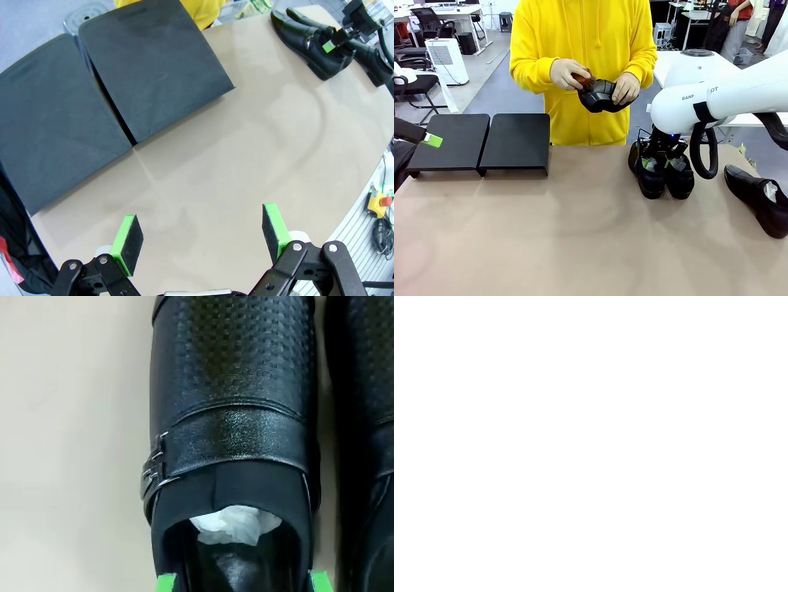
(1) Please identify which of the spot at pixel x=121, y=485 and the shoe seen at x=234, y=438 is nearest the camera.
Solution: The shoe seen at x=234, y=438 is nearer the lens.
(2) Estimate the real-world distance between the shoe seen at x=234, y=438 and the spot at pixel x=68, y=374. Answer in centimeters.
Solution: 14.3 centimeters or so.
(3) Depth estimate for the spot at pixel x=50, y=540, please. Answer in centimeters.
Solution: About 25.6 centimeters.
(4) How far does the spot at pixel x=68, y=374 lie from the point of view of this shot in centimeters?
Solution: The spot at pixel x=68, y=374 sits about 23.2 centimeters away.
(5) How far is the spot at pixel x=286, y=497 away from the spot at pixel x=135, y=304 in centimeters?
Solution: Straight line: 15.4 centimeters.
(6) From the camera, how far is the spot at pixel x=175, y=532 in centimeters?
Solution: The depth is 15.1 centimeters.
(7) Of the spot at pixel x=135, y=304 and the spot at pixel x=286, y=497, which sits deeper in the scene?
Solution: My answer is the spot at pixel x=135, y=304.
